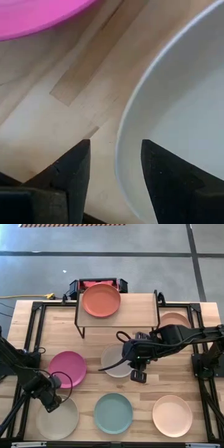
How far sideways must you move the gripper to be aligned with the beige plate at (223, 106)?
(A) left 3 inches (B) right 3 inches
(B) right 3 inches
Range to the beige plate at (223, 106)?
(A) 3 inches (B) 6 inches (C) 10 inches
(B) 6 inches
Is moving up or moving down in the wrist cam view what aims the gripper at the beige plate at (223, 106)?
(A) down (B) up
(B) up
